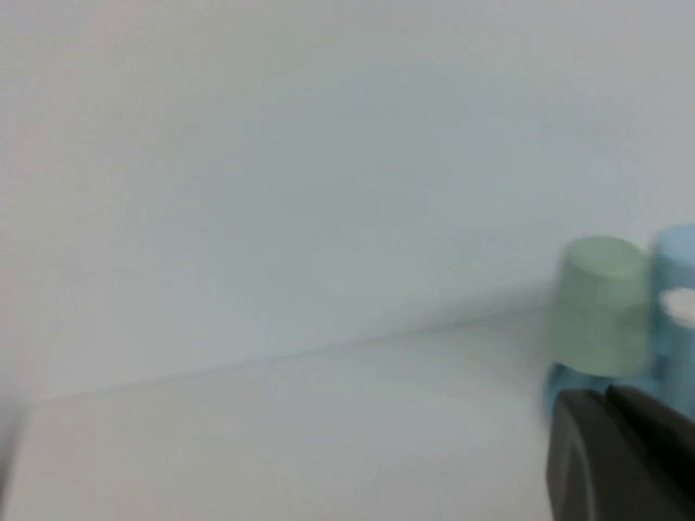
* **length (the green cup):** 4.2 in
